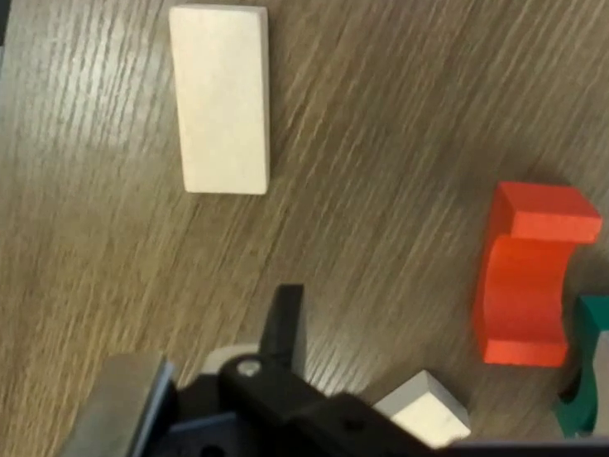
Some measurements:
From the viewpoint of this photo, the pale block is 19.4 centimetres away.
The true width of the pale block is 2.9 centimetres.
